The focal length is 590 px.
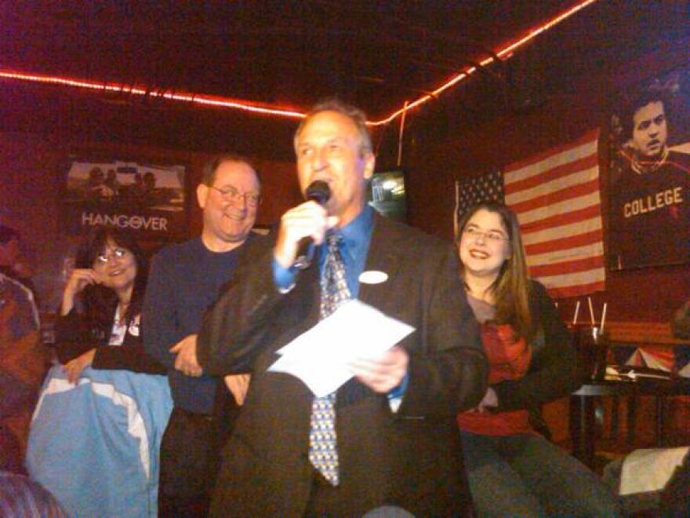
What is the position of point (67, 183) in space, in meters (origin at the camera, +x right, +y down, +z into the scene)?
(-2.96, -0.81, 6.28)

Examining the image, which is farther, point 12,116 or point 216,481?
point 12,116

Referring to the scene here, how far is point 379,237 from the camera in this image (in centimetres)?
149

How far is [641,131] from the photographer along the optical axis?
3.84 meters

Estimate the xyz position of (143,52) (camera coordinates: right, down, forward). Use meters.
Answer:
(-1.79, -1.83, 5.19)

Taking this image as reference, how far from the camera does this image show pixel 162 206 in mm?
6629

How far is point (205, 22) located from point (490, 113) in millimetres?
2606

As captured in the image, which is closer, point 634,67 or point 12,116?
point 634,67

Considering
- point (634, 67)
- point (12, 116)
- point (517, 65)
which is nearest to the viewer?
point (634, 67)

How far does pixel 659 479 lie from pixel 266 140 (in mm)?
5868

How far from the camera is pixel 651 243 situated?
12.5 feet

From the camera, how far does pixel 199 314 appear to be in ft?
7.18

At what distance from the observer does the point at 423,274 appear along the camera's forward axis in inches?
56.0

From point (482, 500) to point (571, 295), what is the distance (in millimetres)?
2887

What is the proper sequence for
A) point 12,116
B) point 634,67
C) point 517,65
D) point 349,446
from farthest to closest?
point 12,116, point 517,65, point 634,67, point 349,446

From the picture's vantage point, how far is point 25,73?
5809 mm

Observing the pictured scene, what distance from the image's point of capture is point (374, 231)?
1517 mm

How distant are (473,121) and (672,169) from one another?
2.31 metres

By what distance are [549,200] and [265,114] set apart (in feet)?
11.5

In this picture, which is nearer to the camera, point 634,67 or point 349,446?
point 349,446

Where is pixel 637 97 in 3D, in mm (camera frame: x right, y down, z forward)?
(1945, -1070, 3898)

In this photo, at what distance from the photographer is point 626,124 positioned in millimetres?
3992

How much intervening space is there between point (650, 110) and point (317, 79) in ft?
10.1
